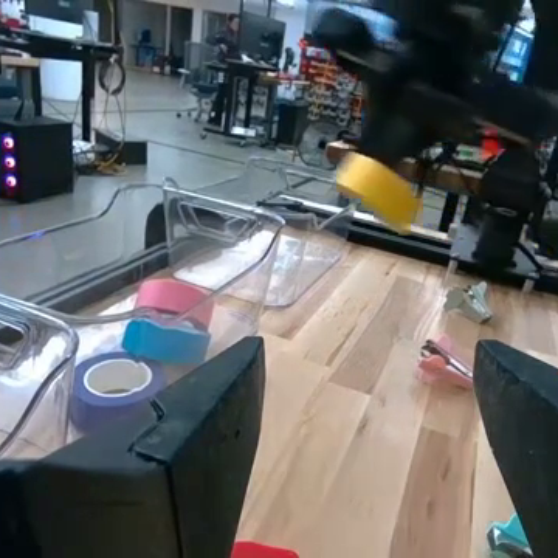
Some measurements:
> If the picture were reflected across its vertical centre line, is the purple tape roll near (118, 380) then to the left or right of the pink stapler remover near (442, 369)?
right
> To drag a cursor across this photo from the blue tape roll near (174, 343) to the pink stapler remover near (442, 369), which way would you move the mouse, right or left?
right
